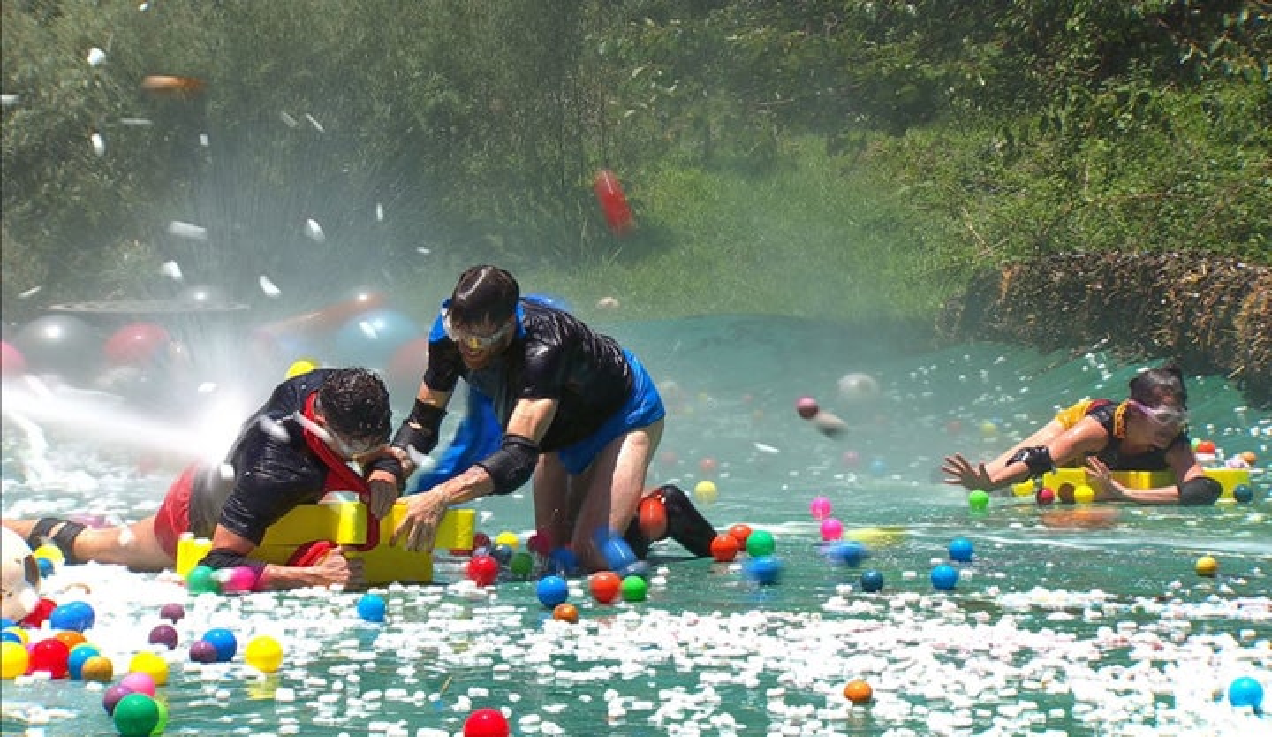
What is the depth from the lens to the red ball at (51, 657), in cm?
601.6
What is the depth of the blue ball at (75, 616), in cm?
681.2
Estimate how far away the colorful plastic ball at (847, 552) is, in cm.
882.8
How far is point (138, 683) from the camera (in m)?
5.494
